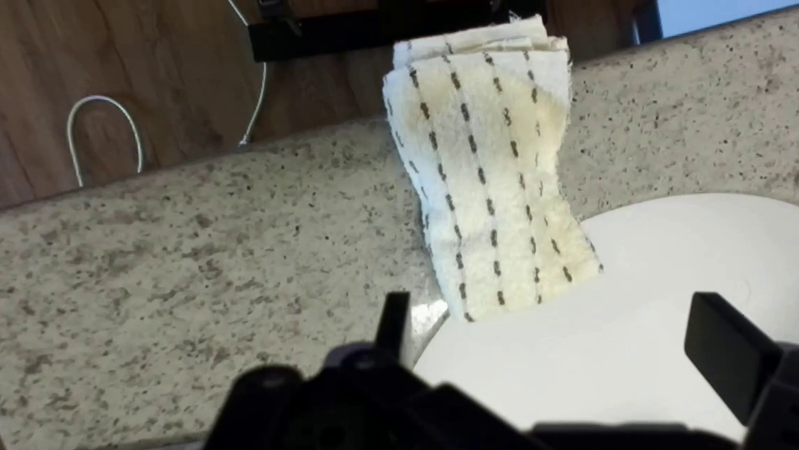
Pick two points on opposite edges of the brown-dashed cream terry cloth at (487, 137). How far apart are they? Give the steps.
Actual size ≈ 15.9 cm
Edges: (468, 31), (519, 308)
Size in pixels = √((519 - 468)² + (308 - 31)²) = 282 px
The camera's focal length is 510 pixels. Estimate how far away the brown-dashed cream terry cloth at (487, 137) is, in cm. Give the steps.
Depth = focal length · actual size / size in pixels = 510 · 15.9 / 282 = 28.8 cm
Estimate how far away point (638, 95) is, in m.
0.332
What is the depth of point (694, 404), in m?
0.382
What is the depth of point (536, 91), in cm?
27.4
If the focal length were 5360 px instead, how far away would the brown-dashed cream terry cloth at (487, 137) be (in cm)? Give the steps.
Depth = focal length · actual size / size in pixels = 5360 · 15.9 / 282 = 302.2 cm
